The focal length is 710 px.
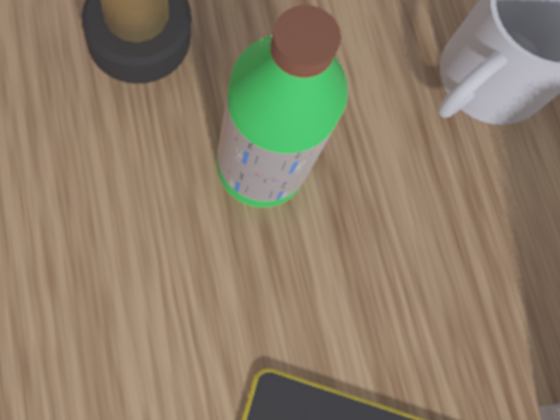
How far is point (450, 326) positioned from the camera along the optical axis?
1.550 feet

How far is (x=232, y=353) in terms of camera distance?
448 mm

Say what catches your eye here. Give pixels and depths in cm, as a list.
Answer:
- bottle [281,107]: 34.4 cm
- mug [542,23]: 51.2 cm

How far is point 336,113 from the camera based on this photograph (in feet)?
1.19

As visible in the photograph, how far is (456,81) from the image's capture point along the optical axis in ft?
1.64

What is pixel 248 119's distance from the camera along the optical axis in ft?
1.17

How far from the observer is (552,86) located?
0.46 meters

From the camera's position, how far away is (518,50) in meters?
0.43

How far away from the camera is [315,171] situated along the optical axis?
488mm
